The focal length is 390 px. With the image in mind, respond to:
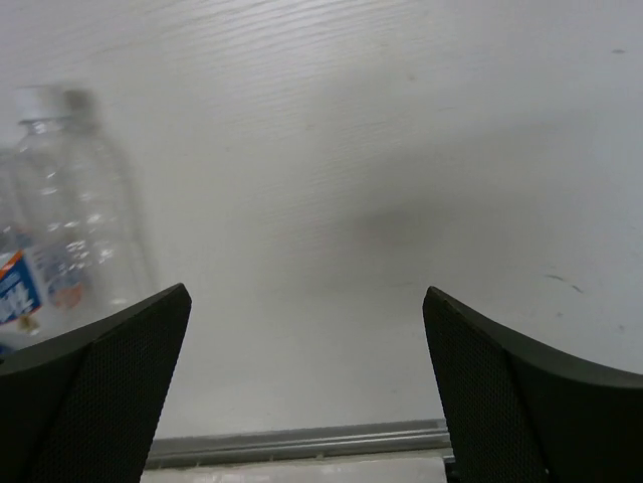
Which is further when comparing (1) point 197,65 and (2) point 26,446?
(1) point 197,65

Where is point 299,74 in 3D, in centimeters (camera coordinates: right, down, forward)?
(-1.5, -12.1, 27.5)

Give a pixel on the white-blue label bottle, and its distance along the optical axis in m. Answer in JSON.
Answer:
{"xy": [15, 287], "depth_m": 0.306}

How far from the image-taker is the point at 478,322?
4.16 inches

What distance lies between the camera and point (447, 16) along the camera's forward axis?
0.820 feet

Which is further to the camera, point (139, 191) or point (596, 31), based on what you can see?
point (139, 191)

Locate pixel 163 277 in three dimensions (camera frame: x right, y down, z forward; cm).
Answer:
(-14.5, 2.7, 35.9)

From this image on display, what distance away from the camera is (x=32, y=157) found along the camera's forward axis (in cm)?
32.5

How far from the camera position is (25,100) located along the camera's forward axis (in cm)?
28.5

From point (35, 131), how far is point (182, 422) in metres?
0.324

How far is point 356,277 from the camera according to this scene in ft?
1.104

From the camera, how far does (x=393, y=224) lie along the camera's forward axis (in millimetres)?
313

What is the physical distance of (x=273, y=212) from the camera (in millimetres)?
321

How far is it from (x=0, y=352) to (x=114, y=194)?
168mm

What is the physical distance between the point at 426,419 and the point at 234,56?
370 mm

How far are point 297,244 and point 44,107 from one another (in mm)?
215

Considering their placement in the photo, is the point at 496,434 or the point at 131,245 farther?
the point at 131,245

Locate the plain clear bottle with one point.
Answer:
[70, 191]

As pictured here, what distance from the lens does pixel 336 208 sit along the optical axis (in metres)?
0.313
